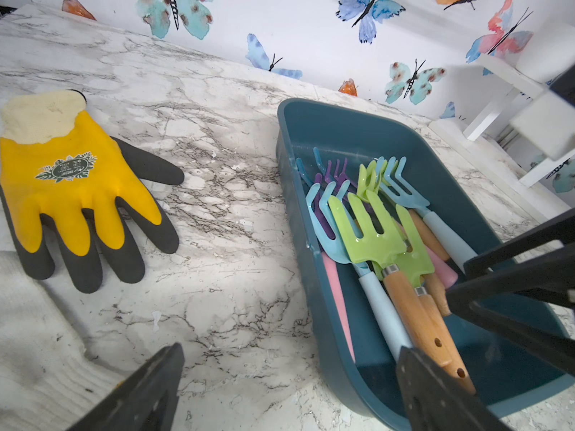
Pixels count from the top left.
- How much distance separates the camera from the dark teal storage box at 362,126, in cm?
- 38.5 cm.
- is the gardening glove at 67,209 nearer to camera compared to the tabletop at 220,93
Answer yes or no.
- Yes.
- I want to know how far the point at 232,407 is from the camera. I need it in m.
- 0.174 m.
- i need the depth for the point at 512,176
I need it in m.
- 0.554 m.
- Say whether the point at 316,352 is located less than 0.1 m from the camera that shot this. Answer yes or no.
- No.
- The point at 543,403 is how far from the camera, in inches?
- 9.9 in.
